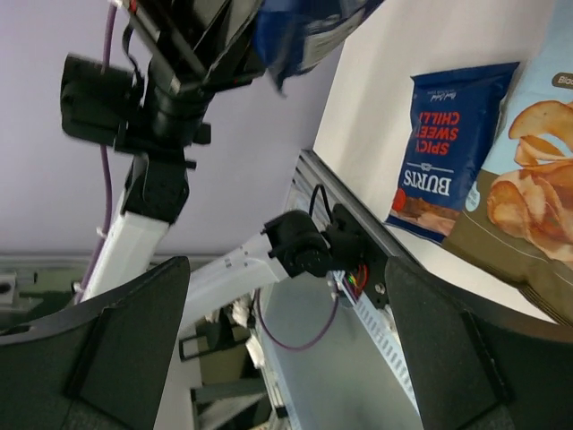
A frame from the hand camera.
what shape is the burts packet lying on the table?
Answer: roughly rectangular
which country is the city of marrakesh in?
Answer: marrakesh is in morocco.
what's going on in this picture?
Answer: a robot's wrist camera looks over a white table with snack bags on it, with another robot arm holding a blue packet nearby.
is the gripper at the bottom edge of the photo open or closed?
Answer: it's open
Length of the straight line joining the spot at pixel (230, 371) and the point near (376, 331) in metres?
Answer: 2.411
How much deeper does the point near (376, 331) sit in the image than the point near (528, 242) in metres?
Answer: 0.256
